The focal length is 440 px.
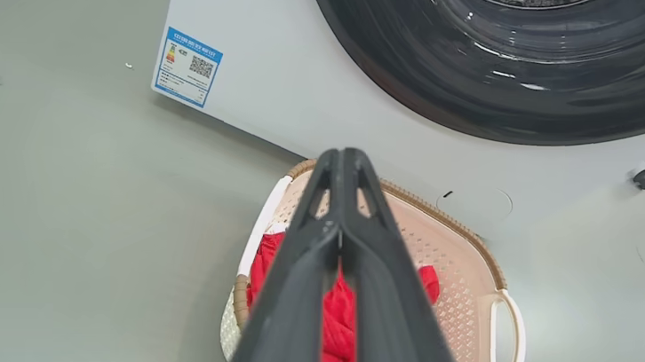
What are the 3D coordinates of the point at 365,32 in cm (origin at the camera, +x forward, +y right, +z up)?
(43.0, 4.5, 15.2)

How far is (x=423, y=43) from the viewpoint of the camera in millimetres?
433

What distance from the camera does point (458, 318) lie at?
1.758 ft

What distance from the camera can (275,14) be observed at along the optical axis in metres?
0.466

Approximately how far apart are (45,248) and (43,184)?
0.260 ft

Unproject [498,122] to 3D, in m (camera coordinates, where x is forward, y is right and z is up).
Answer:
(0.474, 0.199, 0.065)

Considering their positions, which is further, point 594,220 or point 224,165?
point 594,220

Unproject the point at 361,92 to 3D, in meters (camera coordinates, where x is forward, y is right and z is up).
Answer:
(0.520, 0.048, 0.108)

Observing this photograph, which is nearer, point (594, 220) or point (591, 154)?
point (591, 154)

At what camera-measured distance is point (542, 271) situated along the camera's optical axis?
856 millimetres

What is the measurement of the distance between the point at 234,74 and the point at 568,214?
89.4cm

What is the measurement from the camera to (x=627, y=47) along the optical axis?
0.419m

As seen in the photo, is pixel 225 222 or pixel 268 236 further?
pixel 225 222

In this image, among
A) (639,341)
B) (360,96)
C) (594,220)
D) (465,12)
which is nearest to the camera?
(465,12)

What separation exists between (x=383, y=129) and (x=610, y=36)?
27.2 cm

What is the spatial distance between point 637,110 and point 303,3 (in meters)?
0.372

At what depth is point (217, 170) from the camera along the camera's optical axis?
60.9 cm

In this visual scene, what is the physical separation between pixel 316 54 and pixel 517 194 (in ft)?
1.155

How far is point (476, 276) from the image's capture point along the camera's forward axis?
20.97 inches

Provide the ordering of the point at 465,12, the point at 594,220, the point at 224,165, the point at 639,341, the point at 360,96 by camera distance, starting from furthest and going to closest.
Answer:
the point at 594,220 > the point at 639,341 > the point at 224,165 > the point at 360,96 > the point at 465,12

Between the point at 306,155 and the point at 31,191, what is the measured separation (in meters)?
0.332

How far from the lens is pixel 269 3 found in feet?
1.505

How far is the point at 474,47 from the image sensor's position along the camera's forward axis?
438mm
